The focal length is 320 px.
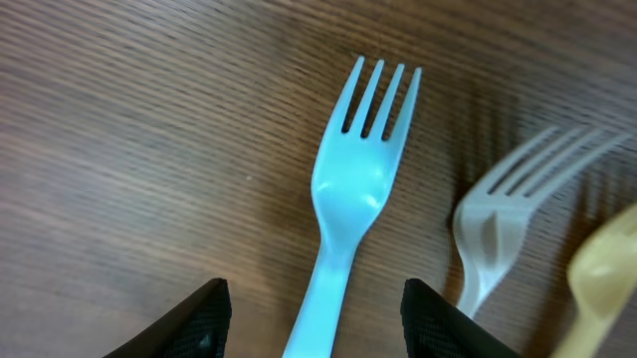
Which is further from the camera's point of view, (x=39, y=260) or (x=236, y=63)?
(x=39, y=260)

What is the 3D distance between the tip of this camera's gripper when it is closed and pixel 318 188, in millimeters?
32

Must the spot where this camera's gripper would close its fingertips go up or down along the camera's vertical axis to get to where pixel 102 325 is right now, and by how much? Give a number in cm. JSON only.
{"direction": "down", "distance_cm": 2.9}

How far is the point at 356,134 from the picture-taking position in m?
0.10

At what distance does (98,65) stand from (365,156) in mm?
83

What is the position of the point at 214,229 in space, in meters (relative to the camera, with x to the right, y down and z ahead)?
(-0.038, 0.018, 0.116)

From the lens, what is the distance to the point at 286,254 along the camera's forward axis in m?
0.12

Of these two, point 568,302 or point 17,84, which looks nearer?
point 17,84

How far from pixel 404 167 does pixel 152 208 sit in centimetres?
8.7

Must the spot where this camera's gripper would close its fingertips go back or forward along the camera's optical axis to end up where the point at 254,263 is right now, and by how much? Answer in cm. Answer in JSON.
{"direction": "forward", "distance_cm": 2.7}

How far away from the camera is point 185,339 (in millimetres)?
66

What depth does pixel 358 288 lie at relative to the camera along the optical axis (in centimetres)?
12.8

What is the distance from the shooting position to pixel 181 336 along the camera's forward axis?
0.209ft

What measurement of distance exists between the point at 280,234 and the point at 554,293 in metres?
0.11

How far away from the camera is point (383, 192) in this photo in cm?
10.3

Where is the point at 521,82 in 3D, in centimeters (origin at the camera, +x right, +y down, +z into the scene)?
(6.0, -2.9, 9.4)

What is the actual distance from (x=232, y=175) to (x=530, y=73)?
3.79 inches

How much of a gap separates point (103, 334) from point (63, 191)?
70 millimetres

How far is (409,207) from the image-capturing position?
11.2 centimetres

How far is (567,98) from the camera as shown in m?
0.10

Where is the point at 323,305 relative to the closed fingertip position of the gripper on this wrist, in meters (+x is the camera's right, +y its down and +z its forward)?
(0.003, 0.016, 0.031)

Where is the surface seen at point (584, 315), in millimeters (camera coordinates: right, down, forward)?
(105, 54, 127)

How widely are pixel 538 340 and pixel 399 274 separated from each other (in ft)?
0.25

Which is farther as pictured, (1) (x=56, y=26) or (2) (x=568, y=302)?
(2) (x=568, y=302)

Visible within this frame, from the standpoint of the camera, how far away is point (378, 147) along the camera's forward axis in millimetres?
98
